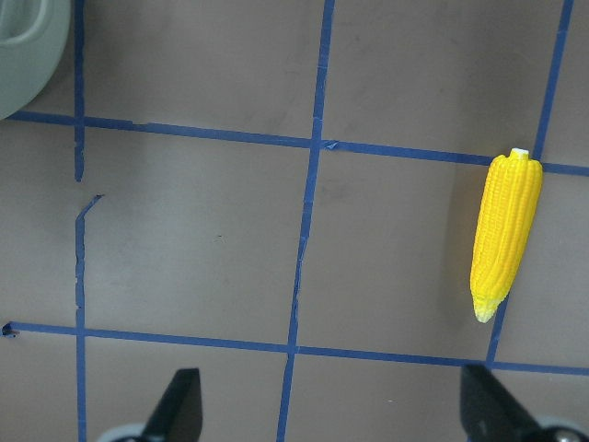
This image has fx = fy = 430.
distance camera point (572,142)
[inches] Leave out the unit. 17.8
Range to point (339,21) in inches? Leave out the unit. 16.6
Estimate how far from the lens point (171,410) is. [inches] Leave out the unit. 4.6
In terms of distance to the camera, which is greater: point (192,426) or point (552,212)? point (552,212)
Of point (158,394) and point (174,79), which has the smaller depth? point (174,79)
